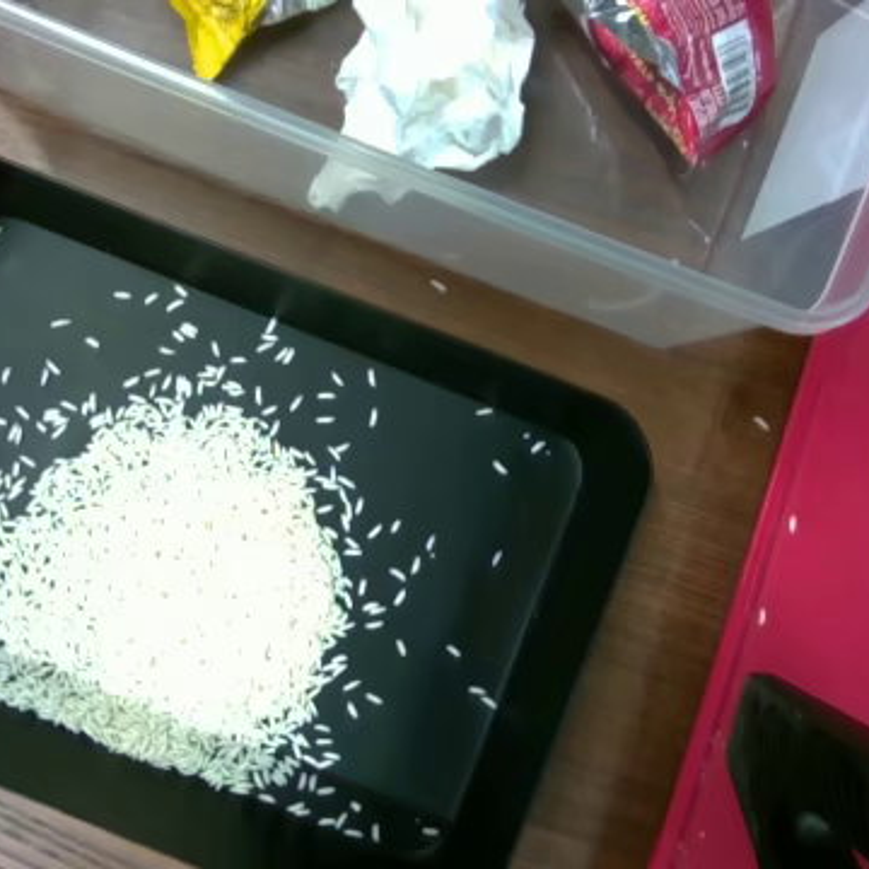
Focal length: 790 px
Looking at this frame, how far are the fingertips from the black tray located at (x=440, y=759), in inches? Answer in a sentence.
The Euclidean distance from the gripper fingertips to the black tray located at (x=440, y=759) is 8.2 in.
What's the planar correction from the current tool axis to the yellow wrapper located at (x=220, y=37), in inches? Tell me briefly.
It's 2.0 in to the left and 3.1 in up.
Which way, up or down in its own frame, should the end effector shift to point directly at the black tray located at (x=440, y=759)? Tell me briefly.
Move down.
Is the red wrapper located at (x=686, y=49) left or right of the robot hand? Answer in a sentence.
Horizontally, the red wrapper located at (x=686, y=49) is offset from the gripper to the right.
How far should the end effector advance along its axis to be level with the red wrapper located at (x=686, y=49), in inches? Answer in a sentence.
Depth-wise, along the approach, the red wrapper located at (x=686, y=49) lies in front of the fingers by 8.3 in.
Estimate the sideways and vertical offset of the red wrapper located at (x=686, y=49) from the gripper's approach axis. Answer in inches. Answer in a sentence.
The gripper should go 4.2 in to the right and 2.9 in up.
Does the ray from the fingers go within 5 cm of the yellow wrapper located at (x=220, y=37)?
No
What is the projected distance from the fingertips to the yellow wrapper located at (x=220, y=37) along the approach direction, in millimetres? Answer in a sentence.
The axial distance from the jaws to the yellow wrapper located at (x=220, y=37) is 249 mm.
